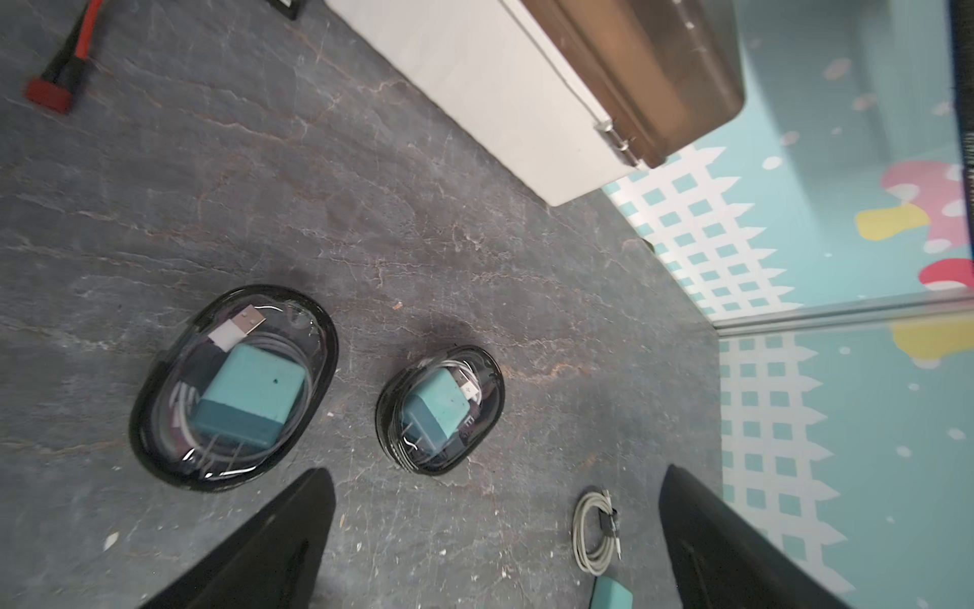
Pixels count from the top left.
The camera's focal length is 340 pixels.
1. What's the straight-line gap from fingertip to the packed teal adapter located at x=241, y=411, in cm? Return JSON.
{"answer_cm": 15.9}
